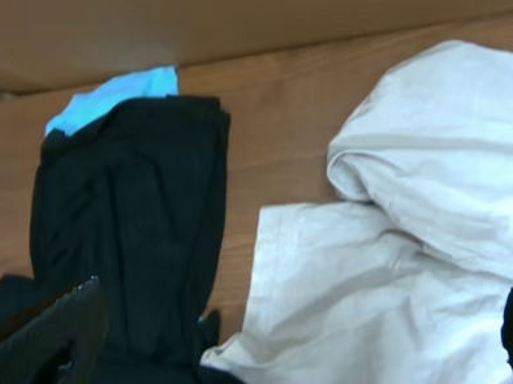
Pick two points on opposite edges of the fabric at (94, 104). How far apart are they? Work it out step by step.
Actual span: about 20.1 cm
Endpoints: (47, 123), (175, 74)
Span in the image = sqrt((175 - 47)^2 + (123 - 74)^2) = 137 px
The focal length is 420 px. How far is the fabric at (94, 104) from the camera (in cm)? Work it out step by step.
Depth = focal length * actual span / span in the image = 420 * 20.1 / 137 = 61.6 cm
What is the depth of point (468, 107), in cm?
51.4
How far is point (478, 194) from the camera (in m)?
0.491
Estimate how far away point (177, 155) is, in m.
0.555
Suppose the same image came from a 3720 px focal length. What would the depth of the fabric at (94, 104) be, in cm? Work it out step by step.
Depth = focal length * actual span / span in the image = 3720 * 20.1 / 137 = 545.8 cm
